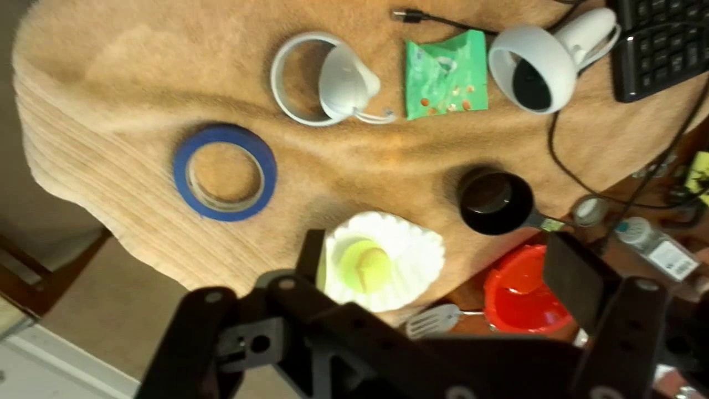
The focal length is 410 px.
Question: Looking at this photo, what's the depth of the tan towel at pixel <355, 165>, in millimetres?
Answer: 470

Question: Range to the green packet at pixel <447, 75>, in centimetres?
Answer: 41.6

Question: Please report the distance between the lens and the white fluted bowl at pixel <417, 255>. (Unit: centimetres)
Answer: 49.9

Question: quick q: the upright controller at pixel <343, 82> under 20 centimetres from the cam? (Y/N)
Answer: N

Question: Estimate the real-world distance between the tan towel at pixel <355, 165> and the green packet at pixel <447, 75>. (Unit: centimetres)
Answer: 14.0

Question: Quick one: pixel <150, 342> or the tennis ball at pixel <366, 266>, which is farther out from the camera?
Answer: pixel <150, 342>

